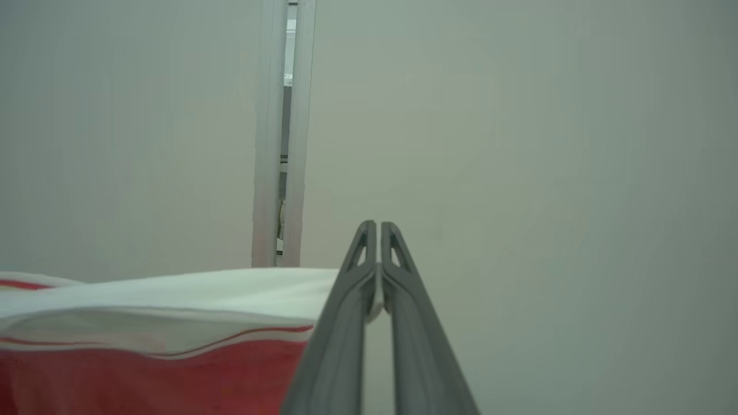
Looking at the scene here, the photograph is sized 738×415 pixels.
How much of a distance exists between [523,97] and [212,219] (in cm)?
56.2

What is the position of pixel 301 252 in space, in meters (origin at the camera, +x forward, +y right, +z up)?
(0.485, -0.113, -0.080)

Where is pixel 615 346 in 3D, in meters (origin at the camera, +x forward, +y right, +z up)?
(0.438, 0.395, -0.226)

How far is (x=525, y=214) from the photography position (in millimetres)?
442

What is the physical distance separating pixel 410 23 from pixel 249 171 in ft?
1.17

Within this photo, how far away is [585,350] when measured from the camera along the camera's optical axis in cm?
44.5

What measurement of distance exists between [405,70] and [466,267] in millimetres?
316

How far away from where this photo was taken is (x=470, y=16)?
0.41 metres

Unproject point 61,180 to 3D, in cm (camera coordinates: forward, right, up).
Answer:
(50.8, -57.5, 4.7)

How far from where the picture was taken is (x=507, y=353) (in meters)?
0.45

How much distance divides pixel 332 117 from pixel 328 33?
0.12m

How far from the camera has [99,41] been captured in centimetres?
44.9

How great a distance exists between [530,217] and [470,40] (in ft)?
0.93

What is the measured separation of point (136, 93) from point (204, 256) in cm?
30.2

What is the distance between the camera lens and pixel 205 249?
20.32 inches

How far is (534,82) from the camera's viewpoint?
428 millimetres

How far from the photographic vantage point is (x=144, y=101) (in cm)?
47.3

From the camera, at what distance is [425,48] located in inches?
16.29
